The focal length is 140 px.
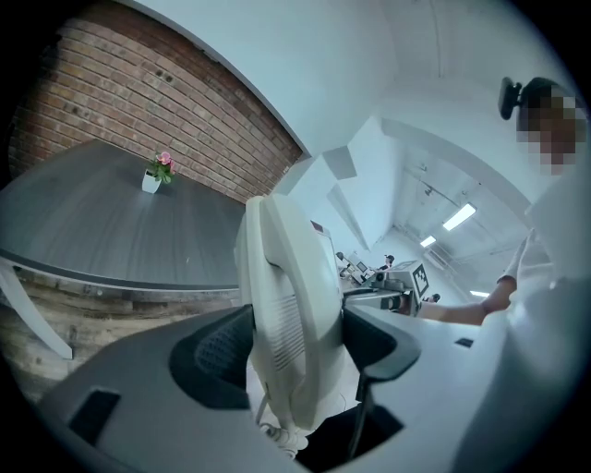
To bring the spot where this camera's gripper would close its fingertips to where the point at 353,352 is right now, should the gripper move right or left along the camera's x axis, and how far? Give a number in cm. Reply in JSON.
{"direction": "right", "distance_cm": 2.7}

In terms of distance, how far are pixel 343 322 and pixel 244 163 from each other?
3.582 ft

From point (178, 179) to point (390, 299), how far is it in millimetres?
1018

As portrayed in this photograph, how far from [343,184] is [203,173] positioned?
1363 millimetres

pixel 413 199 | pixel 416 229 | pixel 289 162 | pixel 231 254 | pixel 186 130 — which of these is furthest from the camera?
pixel 416 229

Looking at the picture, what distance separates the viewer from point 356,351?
65 millimetres

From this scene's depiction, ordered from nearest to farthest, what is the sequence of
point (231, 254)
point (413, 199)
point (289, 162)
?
1. point (231, 254)
2. point (289, 162)
3. point (413, 199)

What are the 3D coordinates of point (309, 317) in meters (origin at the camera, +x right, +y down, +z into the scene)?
(0.008, 0.044, 0.071)

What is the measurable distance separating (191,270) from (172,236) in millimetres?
136

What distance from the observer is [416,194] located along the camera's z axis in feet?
8.308

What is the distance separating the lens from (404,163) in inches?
83.72

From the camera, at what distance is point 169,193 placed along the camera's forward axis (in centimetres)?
47.0

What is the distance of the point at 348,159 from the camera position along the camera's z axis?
101.5 centimetres

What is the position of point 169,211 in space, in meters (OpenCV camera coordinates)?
(-0.457, -0.095, 0.401)

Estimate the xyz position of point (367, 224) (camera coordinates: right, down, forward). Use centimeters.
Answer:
(155.3, -26.8, 283.9)

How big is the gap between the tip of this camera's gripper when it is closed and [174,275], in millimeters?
329

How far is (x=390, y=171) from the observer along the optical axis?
6.540 ft

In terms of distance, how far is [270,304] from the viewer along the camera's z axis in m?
0.084

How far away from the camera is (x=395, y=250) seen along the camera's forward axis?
14.773ft

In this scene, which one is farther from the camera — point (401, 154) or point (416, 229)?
point (416, 229)

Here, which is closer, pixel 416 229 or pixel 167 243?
pixel 167 243

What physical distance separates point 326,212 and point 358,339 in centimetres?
197.5

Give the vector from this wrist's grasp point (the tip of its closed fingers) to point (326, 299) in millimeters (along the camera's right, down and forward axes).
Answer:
(10, -17, -35)

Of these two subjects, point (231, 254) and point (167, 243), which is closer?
point (167, 243)

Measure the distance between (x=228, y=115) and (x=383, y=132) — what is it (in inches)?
52.13

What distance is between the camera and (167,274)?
0.247 m

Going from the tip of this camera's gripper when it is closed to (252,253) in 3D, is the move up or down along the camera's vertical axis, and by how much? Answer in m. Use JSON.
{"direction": "up", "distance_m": 0.042}
